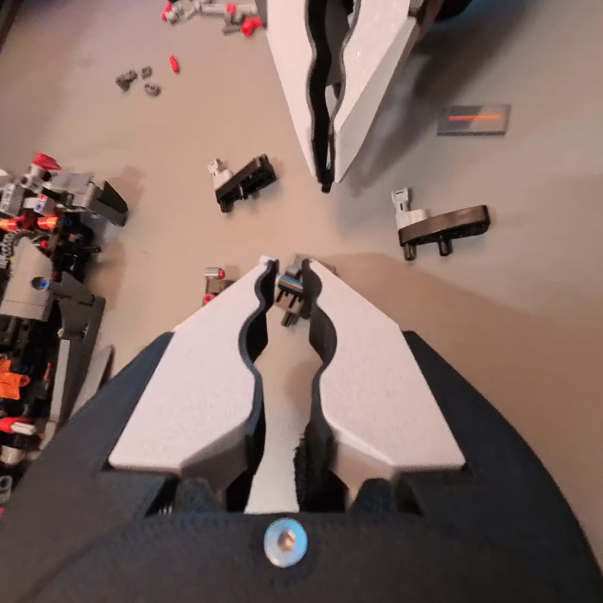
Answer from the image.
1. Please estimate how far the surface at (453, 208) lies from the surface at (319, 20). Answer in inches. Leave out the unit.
4.1
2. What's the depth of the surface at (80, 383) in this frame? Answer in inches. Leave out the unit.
8.4
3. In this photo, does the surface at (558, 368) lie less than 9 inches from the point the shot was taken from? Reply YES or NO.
YES
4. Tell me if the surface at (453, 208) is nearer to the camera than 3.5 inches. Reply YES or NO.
NO
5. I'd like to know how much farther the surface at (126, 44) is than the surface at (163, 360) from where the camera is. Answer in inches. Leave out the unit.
8.4
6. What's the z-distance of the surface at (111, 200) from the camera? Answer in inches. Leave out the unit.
9.0
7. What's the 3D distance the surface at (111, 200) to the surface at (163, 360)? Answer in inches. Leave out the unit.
7.5
